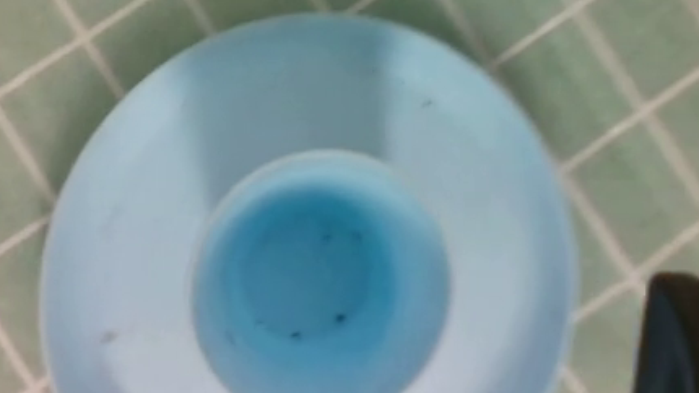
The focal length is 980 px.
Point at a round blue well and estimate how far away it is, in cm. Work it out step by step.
Pixel: (317, 288)
Endpoints: (234, 190), (403, 388)
Size in the image = sqrt((403 - 234)^2 + (388 - 190)^2) = 260 px
Real size ≈ 9.8 cm
Distance = focal length * real size / size in the image = 980 * 9.8 / 260 = 36.9 cm
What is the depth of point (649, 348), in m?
0.11
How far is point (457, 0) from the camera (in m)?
0.40
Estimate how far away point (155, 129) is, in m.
0.37
